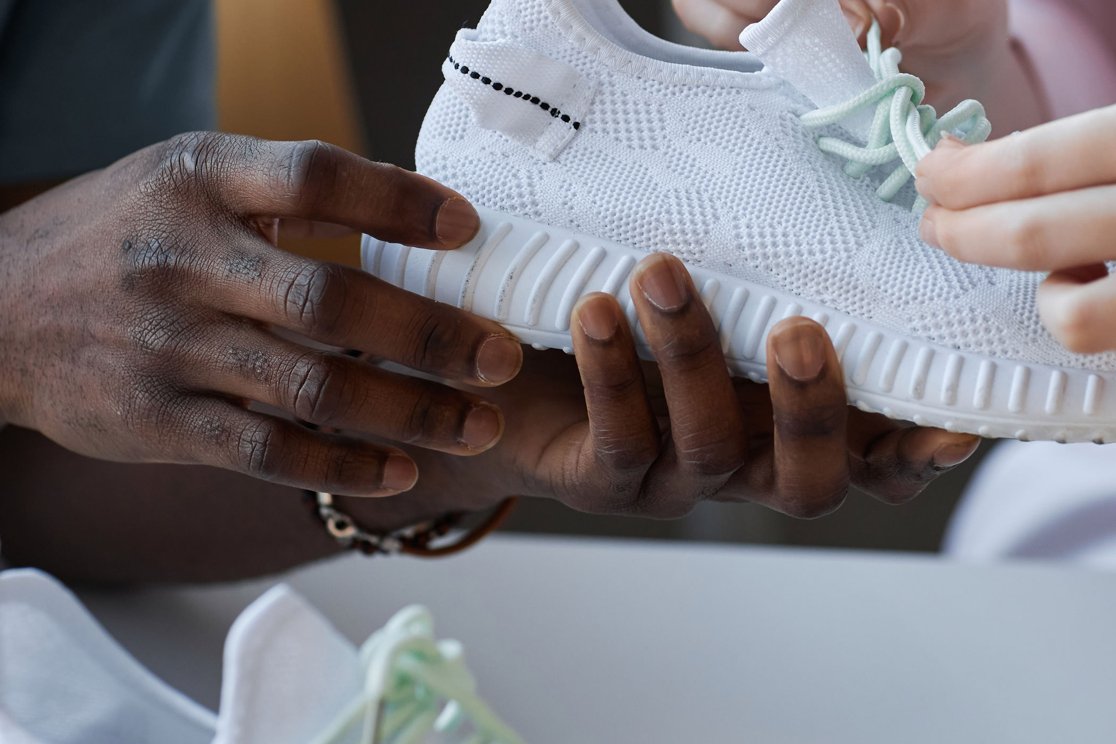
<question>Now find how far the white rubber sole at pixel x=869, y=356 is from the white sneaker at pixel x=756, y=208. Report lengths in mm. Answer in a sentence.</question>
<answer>The white rubber sole at pixel x=869, y=356 lies at a distance from the white sneaker at pixel x=756, y=208 of about 52 mm.</answer>
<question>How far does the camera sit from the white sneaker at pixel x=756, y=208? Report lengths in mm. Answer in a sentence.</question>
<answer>Relative to the camera, the white sneaker at pixel x=756, y=208 sits at a depth of 542 mm.</answer>
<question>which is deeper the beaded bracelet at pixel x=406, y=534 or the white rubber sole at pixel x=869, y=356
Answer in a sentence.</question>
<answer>For the beaded bracelet at pixel x=406, y=534 versus the white rubber sole at pixel x=869, y=356, the deeper object is the beaded bracelet.</answer>
